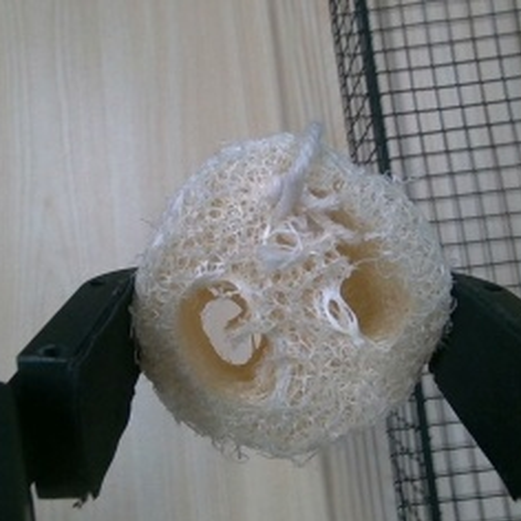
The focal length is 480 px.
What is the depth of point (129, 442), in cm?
26.0
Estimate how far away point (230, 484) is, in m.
0.255
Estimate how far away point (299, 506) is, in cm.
25.1
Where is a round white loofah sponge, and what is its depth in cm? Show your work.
Pixel: (294, 303)
Edges: (199, 431), (373, 176)
Span in pixels = sqrt((373 - 199)^2 + (431 - 176)^2) = 309 px
Actual span ≈ 5.5 cm
Distance from the camera = focal length * actual span / span in pixels = 480 * 5.5 / 309 = 8.5 cm
